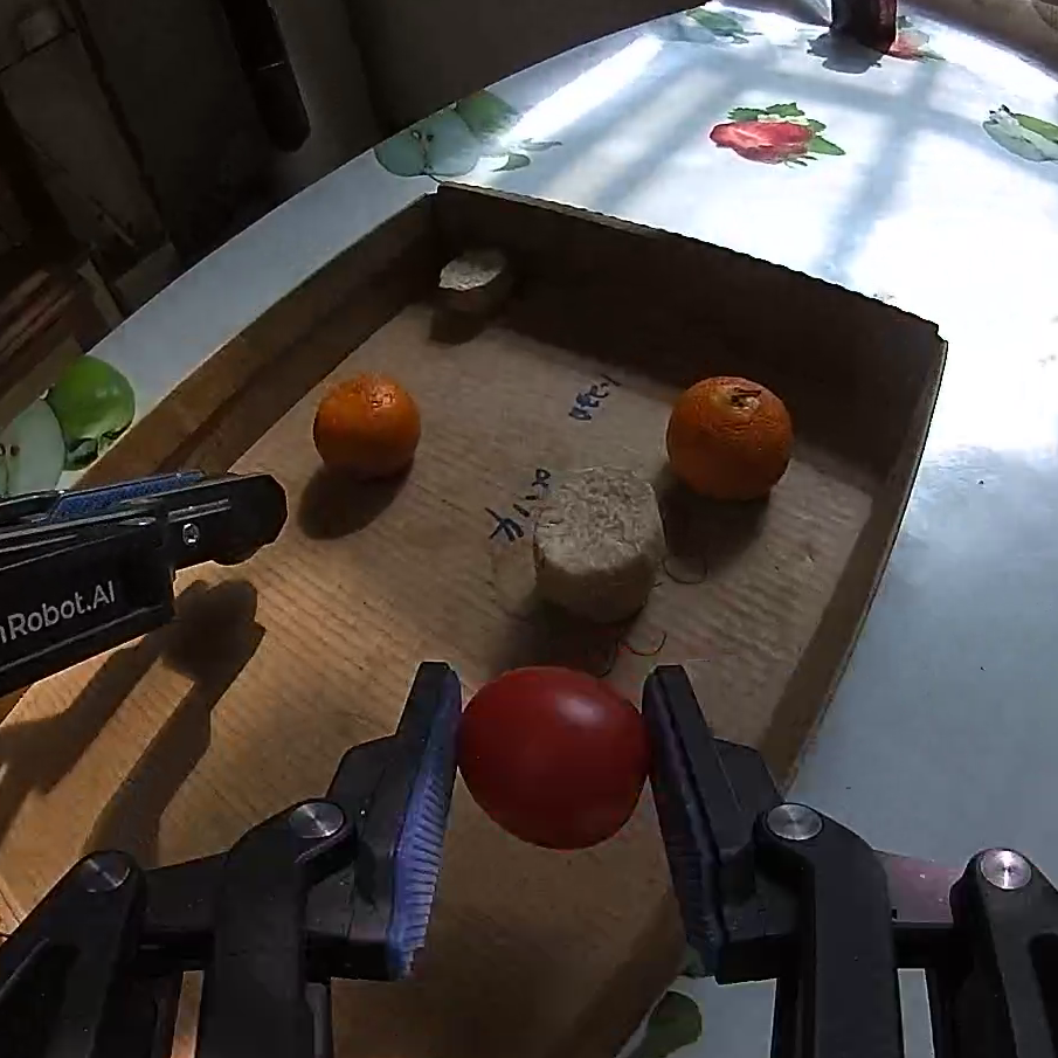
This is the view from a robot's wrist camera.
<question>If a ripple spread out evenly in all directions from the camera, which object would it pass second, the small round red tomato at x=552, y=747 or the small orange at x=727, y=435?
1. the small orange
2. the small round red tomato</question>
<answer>1. the small orange</answer>
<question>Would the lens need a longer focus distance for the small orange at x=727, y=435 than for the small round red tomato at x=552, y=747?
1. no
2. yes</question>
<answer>2. yes</answer>
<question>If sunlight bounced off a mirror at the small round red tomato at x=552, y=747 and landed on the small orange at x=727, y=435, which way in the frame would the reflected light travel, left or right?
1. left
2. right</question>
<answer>2. right</answer>
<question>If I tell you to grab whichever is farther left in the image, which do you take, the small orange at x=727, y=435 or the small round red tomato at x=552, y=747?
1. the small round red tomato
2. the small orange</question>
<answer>1. the small round red tomato</answer>
